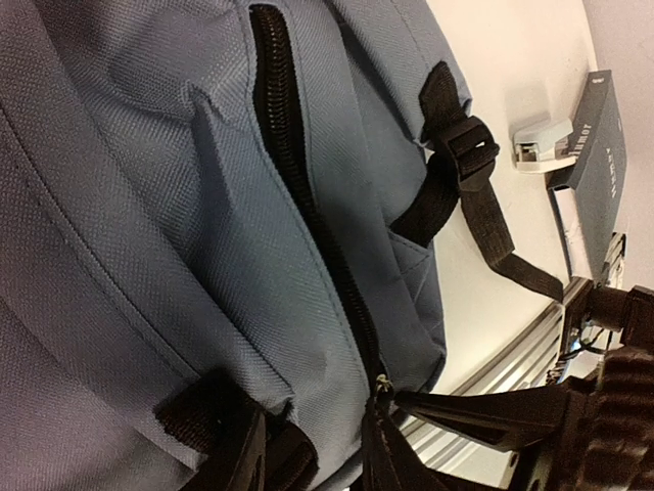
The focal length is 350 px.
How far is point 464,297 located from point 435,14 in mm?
216

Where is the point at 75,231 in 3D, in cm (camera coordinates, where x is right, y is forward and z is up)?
(-5.8, 6.9, 0.2)

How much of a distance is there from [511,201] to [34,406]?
0.34 metres

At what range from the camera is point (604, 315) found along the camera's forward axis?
371 mm

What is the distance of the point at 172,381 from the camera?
9.0 cm

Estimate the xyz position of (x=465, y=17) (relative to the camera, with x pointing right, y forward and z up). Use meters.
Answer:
(0.118, 0.223, 0.177)

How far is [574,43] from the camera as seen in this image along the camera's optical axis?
342 mm

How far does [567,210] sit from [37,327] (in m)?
0.42

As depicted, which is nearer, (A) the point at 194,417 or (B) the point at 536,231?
(A) the point at 194,417

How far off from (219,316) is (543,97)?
374mm

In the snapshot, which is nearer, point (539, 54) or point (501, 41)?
point (501, 41)

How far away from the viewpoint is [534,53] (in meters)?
0.28

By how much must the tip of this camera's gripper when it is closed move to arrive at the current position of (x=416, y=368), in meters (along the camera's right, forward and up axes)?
(0.049, 0.070, -0.014)

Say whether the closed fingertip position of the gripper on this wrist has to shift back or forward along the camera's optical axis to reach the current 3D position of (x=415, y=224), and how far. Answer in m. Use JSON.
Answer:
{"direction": "forward", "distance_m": 0.076}

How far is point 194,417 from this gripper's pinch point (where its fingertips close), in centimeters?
3.7

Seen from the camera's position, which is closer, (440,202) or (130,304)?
(130,304)

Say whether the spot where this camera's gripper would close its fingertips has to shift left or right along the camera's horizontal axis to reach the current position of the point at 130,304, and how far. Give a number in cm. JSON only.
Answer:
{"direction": "left", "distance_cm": 4.9}

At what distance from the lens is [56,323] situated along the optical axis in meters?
0.07

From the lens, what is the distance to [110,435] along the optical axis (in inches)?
3.38

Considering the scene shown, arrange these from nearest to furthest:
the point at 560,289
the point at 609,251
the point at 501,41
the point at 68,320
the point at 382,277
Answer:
the point at 68,320
the point at 382,277
the point at 501,41
the point at 560,289
the point at 609,251

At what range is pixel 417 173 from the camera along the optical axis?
0.553 feet

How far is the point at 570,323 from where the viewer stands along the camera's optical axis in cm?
36.8

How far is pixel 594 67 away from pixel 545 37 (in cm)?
21.4

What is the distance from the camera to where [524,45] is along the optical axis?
270 mm

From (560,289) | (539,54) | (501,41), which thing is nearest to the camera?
(501,41)

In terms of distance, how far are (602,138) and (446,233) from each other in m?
0.30

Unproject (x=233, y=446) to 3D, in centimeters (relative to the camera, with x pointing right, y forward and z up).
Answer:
(-1.9, 6.8, -4.7)
